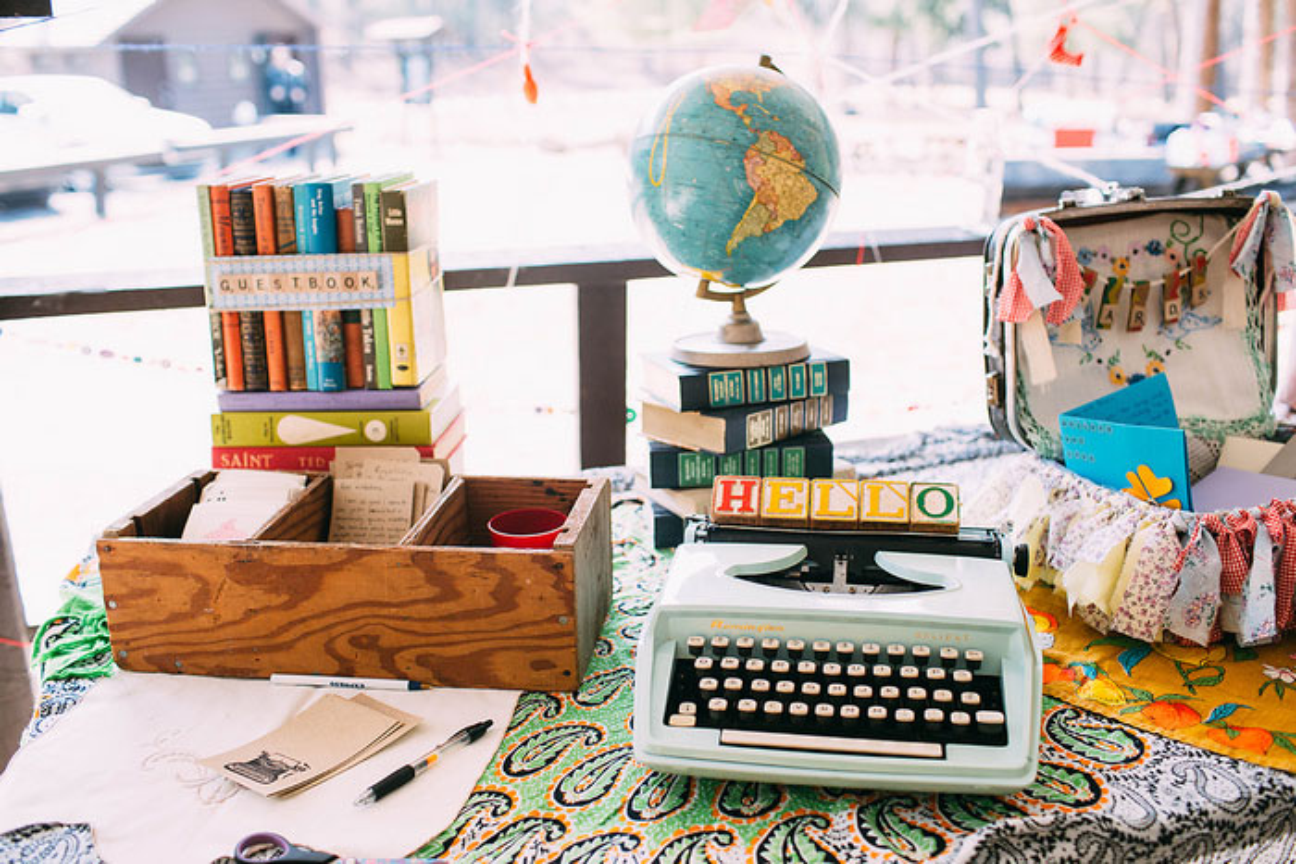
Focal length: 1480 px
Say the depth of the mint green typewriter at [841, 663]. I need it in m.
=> approximately 1.13 metres
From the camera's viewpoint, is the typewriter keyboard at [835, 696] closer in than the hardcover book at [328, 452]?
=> yes
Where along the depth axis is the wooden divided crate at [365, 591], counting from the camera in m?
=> approximately 1.21 metres
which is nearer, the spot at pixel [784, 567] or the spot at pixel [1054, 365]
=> the spot at pixel [784, 567]
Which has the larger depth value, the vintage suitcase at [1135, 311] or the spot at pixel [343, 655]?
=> the vintage suitcase at [1135, 311]
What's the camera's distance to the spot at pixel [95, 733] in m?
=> approximately 1.18 metres
